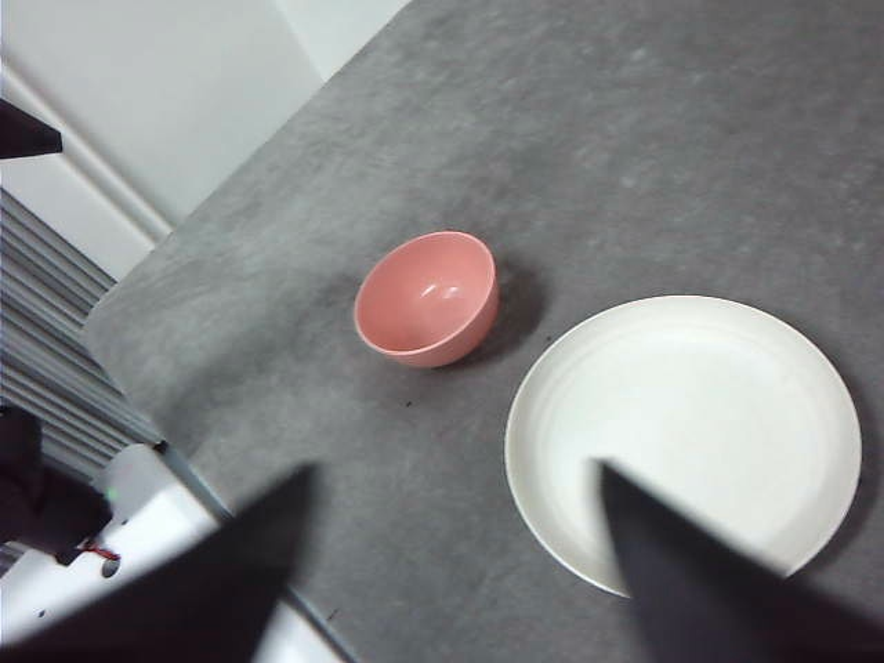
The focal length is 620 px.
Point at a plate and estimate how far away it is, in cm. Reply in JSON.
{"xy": [684, 435], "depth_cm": 39.7}
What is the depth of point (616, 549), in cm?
10.3
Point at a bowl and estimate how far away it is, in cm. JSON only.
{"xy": [424, 296], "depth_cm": 54.3}
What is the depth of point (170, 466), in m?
0.568
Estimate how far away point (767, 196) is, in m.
0.480
